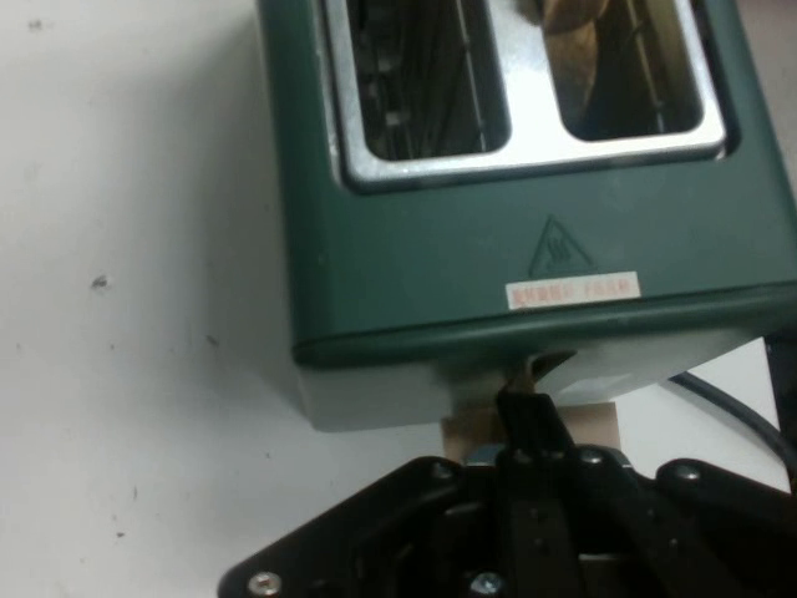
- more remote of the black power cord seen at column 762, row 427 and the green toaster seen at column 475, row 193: The black power cord
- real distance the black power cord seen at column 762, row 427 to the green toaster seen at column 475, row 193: 0.227 metres
